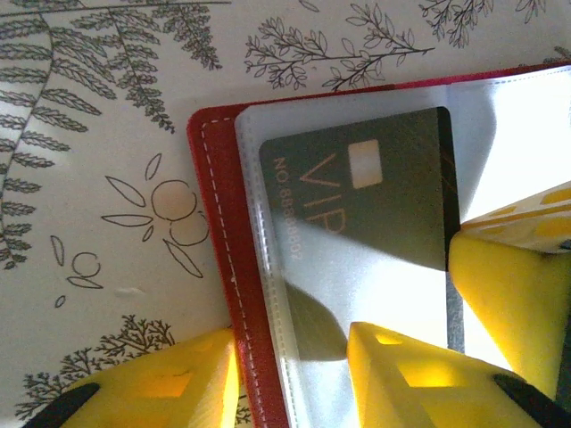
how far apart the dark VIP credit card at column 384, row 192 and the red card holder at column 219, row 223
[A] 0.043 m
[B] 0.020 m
[A] 0.043 m
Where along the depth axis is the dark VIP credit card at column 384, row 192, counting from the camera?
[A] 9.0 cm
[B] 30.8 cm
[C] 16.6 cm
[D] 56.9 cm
[A] 9.0 cm
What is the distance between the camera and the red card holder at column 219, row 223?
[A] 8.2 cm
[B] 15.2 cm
[A] 8.2 cm
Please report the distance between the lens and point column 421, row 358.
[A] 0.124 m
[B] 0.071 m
[B] 0.071 m
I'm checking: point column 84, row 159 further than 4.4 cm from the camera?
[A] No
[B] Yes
[B] Yes
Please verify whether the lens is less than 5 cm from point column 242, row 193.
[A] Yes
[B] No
[B] No
